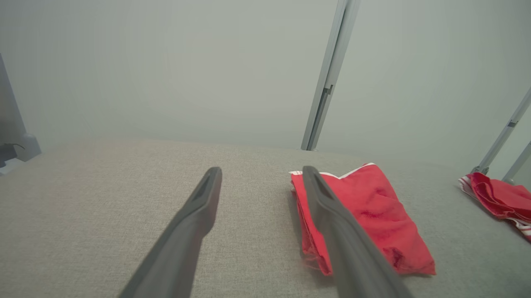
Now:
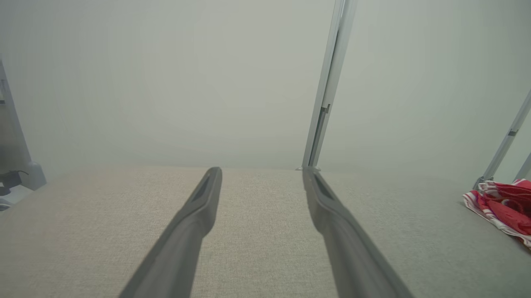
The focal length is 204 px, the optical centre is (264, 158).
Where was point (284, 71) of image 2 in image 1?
[288, 48]
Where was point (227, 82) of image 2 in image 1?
[228, 57]
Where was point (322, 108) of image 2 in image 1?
[325, 89]
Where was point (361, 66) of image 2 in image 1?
[367, 46]
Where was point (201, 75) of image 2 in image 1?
[201, 48]
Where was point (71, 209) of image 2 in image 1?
[68, 175]
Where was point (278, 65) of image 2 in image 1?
[282, 41]
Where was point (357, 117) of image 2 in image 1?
[359, 100]
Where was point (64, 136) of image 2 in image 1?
[59, 107]
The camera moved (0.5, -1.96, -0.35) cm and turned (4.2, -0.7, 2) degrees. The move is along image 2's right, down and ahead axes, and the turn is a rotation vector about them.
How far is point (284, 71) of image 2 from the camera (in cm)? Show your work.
Match in image 1: (288, 48)
Lens distortion: small
With the camera's turn undone = (288, 48) rotated by (-4.2, 0.7, -2) degrees = (286, 66)
Shift in y = 66 - 71 = -5 px, too small to triangulate
Depth by eye ≈ 66.9 cm
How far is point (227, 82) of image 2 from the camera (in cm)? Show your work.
Match in image 1: (228, 57)
Lens distortion: small
With the camera's turn undone = (228, 57) rotated by (-4.2, 0.7, -2) degrees = (229, 76)
Shift in y = 76 - 82 = -6 px, too small to triangulate
Depth by eye ≈ 65.0 cm
